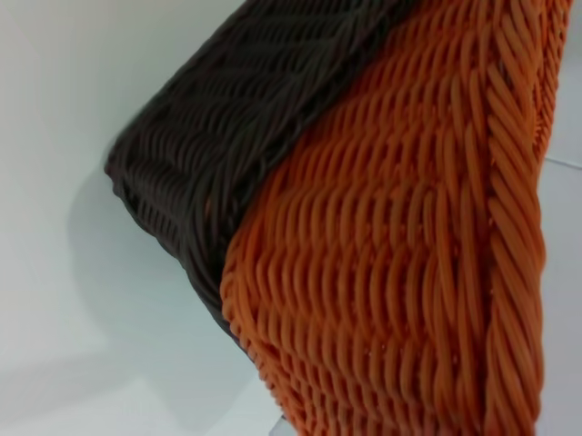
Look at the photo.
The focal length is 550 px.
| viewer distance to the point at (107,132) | 235 mm |
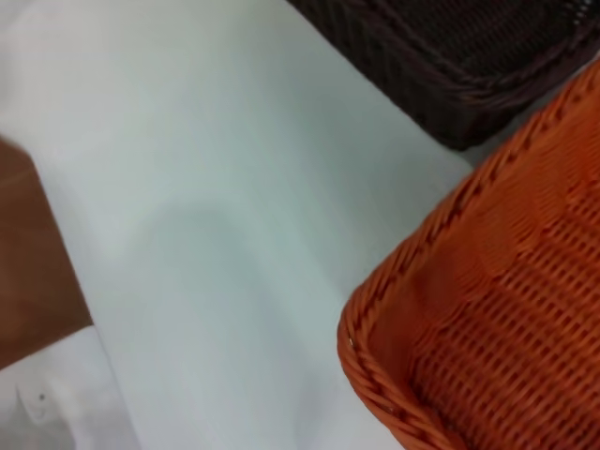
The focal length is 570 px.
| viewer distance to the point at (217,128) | 399 mm |
